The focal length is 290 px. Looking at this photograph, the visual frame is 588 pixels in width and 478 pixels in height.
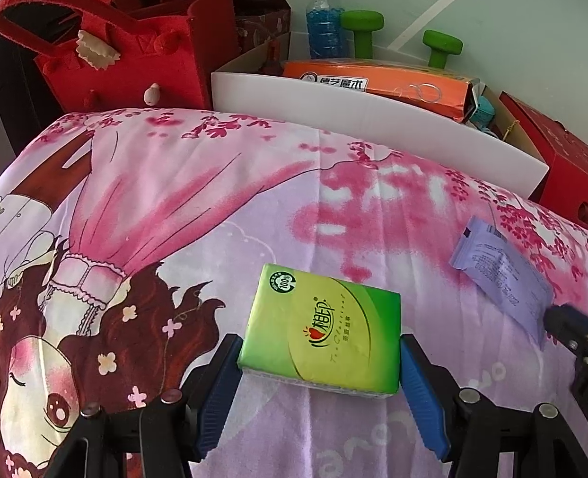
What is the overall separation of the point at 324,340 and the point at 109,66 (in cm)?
39.2

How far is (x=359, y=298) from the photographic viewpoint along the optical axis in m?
0.116

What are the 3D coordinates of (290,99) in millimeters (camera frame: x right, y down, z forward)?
(-6, -149, 284)

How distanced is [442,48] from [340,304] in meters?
0.499

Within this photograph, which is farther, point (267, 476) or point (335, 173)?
point (335, 173)

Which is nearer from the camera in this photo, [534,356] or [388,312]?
[388,312]

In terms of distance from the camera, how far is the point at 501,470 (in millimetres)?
90

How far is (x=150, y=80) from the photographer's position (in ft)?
0.932

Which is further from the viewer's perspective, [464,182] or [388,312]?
[464,182]

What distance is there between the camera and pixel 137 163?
220 mm

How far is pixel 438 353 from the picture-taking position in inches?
5.45

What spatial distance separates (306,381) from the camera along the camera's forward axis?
9.4cm

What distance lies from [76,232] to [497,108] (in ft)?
1.977

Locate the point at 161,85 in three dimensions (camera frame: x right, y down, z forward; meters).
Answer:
(-0.162, -0.187, 0.290)

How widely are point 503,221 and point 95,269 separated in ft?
1.052

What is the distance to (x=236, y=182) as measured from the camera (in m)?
0.211

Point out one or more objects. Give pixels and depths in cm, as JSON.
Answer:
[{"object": "packet", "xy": [500, 278], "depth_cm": 16.0}, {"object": "green tissue pack", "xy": [323, 331], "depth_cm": 10.6}, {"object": "pink cartoon bedsheet", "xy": [176, 203], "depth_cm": 19.3}, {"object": "red felt bag", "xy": [125, 57], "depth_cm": 25.3}]

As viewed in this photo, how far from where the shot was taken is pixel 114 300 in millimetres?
143
